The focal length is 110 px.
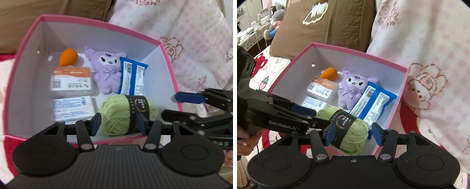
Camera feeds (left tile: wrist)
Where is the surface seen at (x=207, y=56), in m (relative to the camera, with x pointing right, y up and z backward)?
(0.315, 0.120, -0.269)

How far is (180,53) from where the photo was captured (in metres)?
0.279

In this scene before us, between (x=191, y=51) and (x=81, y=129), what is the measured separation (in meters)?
0.360

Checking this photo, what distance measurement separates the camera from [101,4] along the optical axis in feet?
0.622

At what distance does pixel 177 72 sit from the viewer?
325 millimetres

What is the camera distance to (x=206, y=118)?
9.9cm

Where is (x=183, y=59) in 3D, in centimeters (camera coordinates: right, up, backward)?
(21.2, 10.1, -29.3)

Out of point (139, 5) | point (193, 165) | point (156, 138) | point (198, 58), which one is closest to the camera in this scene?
point (193, 165)

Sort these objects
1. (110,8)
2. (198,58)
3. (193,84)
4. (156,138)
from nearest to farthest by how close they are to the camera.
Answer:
(156,138) → (110,8) → (198,58) → (193,84)

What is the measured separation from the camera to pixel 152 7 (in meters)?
0.182

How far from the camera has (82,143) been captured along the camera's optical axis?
0.062 metres

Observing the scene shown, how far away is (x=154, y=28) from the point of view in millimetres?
225

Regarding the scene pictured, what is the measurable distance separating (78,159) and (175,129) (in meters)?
0.075

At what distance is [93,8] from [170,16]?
0.619 feet

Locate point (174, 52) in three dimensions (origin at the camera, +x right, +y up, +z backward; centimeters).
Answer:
(17.1, 11.6, -28.0)

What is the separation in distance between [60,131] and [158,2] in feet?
0.948

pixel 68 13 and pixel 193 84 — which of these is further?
pixel 193 84

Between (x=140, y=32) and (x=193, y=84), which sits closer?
(x=140, y=32)

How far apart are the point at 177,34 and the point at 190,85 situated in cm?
21.3

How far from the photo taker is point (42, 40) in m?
0.162

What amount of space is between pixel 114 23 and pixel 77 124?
25.6cm

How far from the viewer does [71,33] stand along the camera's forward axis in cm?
17.6

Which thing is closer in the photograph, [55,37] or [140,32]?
[55,37]
